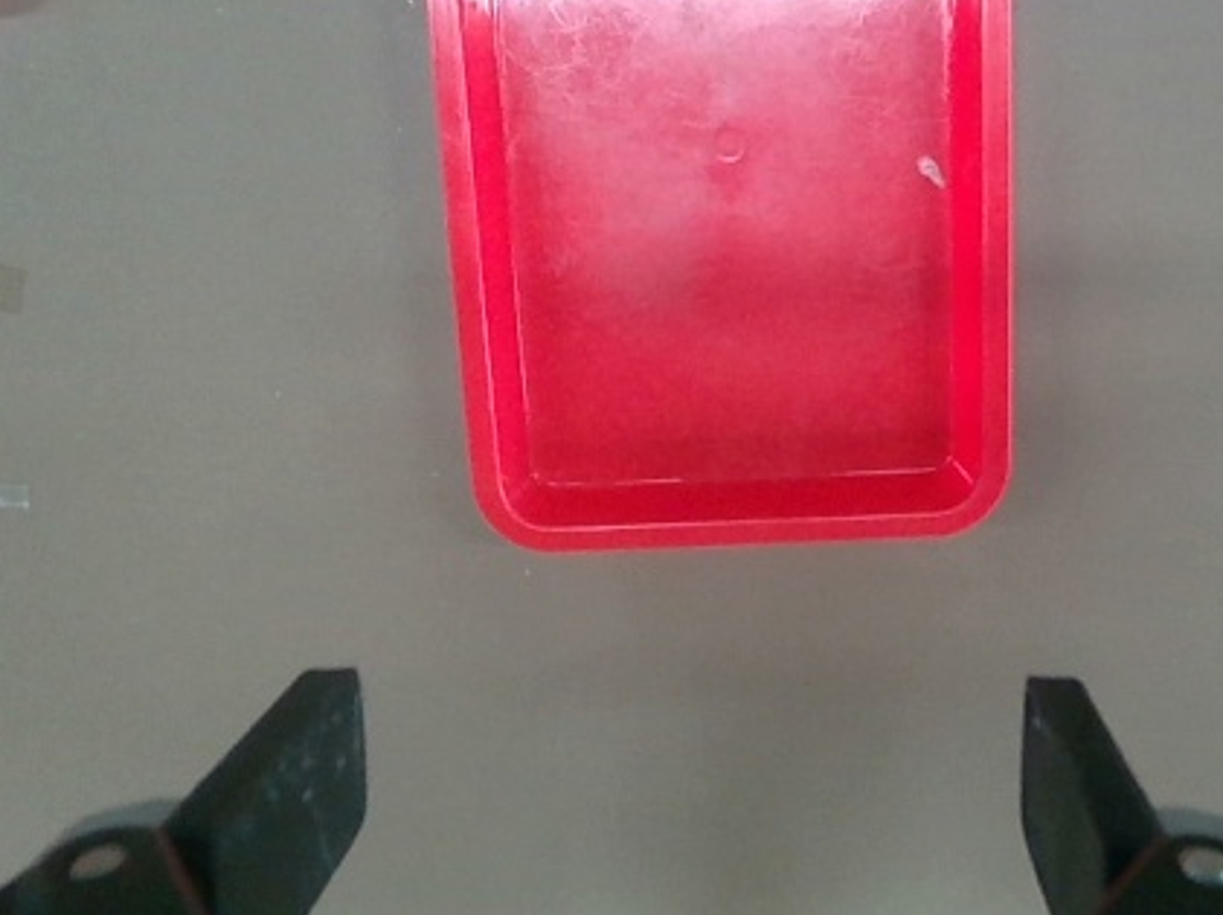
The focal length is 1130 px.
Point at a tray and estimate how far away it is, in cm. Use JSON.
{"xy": [724, 56], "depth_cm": 53.9}
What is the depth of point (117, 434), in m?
0.574
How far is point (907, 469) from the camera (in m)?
0.580
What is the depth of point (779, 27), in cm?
53.6
